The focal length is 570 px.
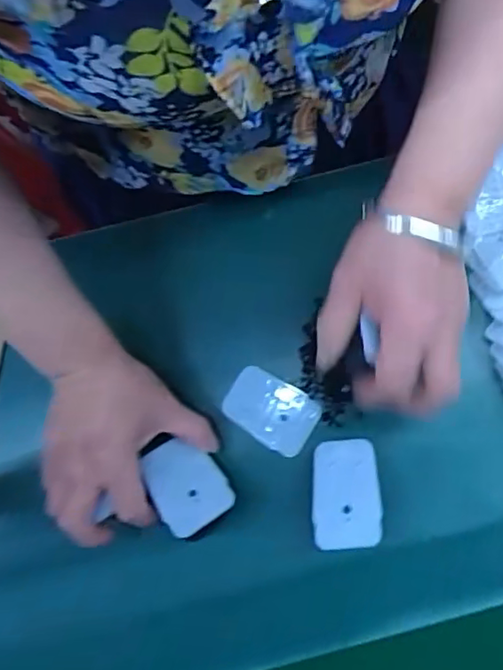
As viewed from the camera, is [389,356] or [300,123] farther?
[300,123]

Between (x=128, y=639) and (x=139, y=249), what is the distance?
0.273 m

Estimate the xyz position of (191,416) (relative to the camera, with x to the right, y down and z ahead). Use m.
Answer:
(-0.038, 0.053, 0.443)

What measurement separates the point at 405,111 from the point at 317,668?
0.508 m

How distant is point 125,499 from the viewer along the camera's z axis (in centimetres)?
42.2

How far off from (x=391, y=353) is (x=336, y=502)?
0.145m

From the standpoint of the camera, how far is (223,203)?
0.486m

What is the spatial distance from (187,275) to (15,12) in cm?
27.5

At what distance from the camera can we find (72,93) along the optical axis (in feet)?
0.889

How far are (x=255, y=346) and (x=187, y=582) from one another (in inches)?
6.69

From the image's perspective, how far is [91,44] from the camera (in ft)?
0.777

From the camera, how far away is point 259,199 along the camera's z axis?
1.591 feet

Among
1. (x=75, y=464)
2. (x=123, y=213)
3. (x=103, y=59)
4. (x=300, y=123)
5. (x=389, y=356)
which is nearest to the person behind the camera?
(x=103, y=59)

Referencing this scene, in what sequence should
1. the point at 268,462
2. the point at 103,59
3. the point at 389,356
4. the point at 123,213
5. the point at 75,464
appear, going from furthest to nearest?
the point at 123,213 → the point at 268,462 → the point at 75,464 → the point at 389,356 → the point at 103,59

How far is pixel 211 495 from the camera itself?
0.426 m

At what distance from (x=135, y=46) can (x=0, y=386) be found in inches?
13.16

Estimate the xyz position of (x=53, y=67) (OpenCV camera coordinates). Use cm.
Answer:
(-8.5, -12.0, 25.4)

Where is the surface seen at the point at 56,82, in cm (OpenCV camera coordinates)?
(-8.7, -11.8, 26.4)

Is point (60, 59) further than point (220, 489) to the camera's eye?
No

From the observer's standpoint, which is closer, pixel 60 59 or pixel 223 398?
pixel 60 59

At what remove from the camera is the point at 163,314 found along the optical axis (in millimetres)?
474

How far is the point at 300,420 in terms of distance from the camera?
45.5 centimetres

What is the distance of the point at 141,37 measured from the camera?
238mm
